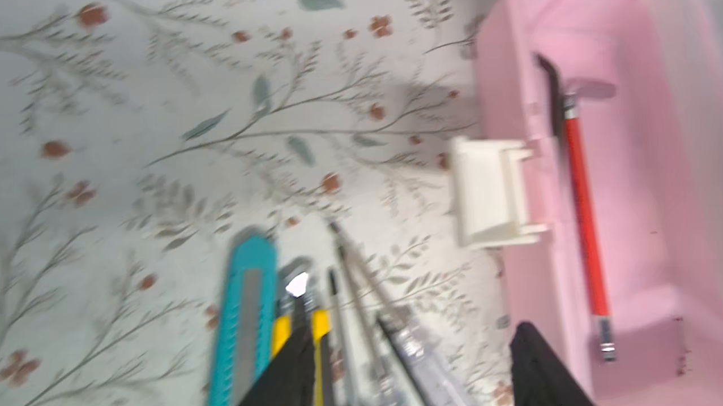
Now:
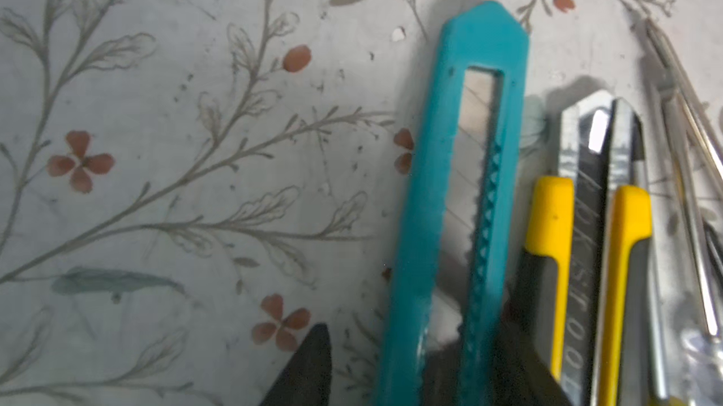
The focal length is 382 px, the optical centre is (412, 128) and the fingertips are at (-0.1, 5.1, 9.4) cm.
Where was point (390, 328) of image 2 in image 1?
out of view
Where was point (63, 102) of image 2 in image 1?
[10, 334]
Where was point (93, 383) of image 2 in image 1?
out of view
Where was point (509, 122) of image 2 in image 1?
[267, 293]
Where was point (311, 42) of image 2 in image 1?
[155, 271]
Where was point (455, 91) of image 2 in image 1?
[238, 282]
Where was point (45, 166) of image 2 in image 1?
out of view
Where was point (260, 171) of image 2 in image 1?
[127, 347]
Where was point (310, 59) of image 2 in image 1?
[155, 280]
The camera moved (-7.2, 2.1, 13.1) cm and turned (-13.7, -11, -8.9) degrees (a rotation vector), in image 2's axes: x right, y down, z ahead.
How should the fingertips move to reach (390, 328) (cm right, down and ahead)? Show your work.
Match in image 1: out of view, so can't triangulate
Depth by eye ≈ 9.3 cm
Right of the camera ≈ -0.5 cm
Down from the camera ≈ 4.6 cm
From the fingertips = (right, down, depth) - fingertips = (-0.5, 4.6, 9.3) - (-0.1, 5.1, 9.4) = (-0.4, -0.5, -0.1) cm
Would the fingertips close on that exact spot? yes
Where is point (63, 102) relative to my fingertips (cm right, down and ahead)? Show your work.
Match in image 1: (10, 334)
Lens distortion: small
Without the rotation = (10, 334) rotated by (13.7, 11, 8.9) degrees = (145, 162)
Shift in x = 145 - 63 = 82 px
Pixels from centre = 145 - 412 = -267 px
Depth = (focal length * move right - pixels from centre * move ahead) / shift = (382 * (-7.2) - (-267) * 13.1) / 82 = (-2750.4 - (-3497.7)) / 82 = 747.3 / 82 = 9.1 cm
Right of the camera = (x - centre x) * depth / focal length = (63 - 412) * 9.1 / 382 = -8.3 cm
Down from the camera = (y - centre y) * depth / focal length = (102 - 128) * 9.1 / 382 = -0.6 cm
From the fingertips = (right, down, depth) - fingertips = (-8.3, -0.6, 9.1) - (-0.1, 5.1, 9.4) = (-8.2, -5.7, -0.3) cm
Would the fingertips close on that exact spot? no
